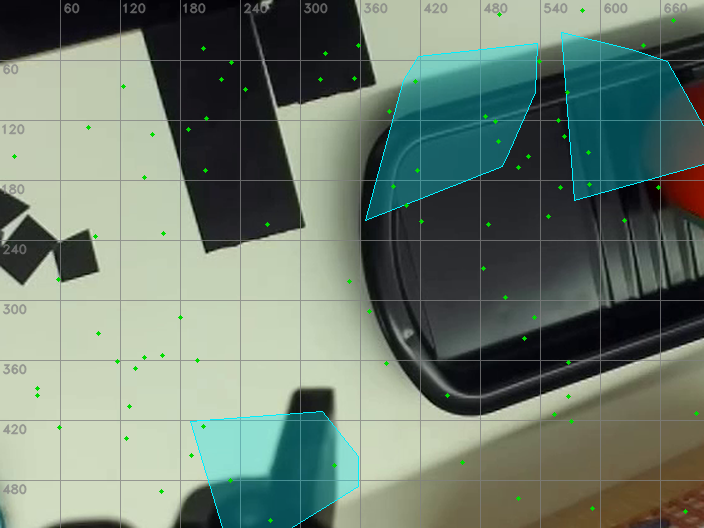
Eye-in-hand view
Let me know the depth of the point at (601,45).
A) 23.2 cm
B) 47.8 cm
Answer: B
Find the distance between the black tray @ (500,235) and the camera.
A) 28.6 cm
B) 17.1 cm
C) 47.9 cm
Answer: C
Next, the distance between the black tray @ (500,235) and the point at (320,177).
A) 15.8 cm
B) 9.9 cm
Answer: B
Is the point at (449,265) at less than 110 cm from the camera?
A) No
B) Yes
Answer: B
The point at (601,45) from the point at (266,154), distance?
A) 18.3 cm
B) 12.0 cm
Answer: A
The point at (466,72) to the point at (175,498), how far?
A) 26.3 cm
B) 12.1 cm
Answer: A
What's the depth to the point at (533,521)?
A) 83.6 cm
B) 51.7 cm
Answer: B
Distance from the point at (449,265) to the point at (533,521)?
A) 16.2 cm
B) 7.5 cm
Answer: A
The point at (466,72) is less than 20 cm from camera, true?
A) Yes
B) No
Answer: B
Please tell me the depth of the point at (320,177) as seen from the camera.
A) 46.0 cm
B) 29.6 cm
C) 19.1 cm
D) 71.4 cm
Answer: A
